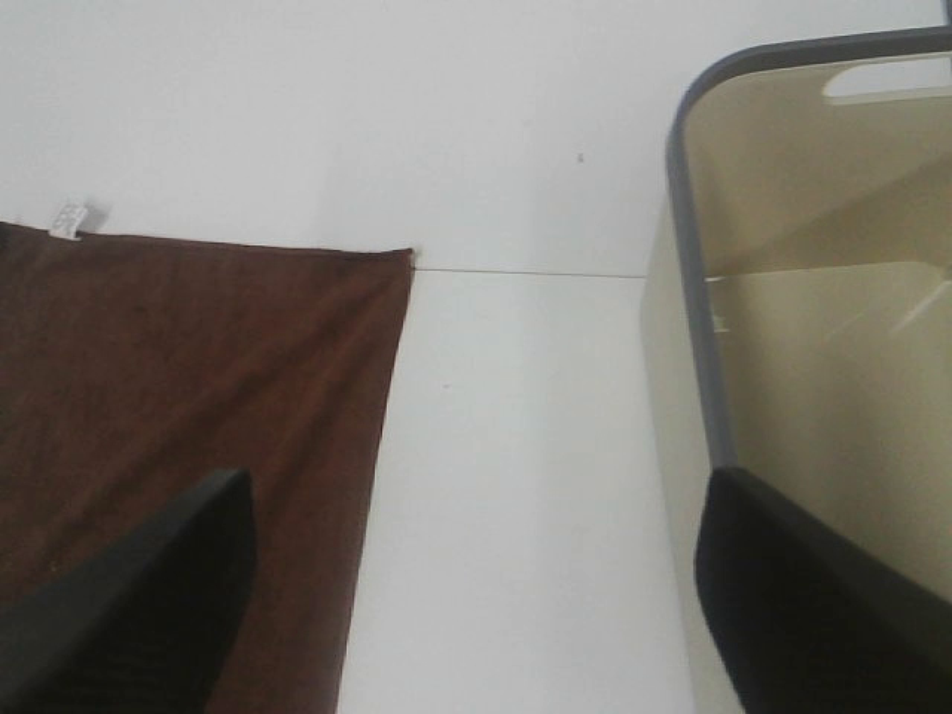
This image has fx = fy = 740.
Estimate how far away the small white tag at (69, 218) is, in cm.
56.0
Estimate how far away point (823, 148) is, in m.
0.359
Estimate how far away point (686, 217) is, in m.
0.275
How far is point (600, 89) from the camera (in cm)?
54.9
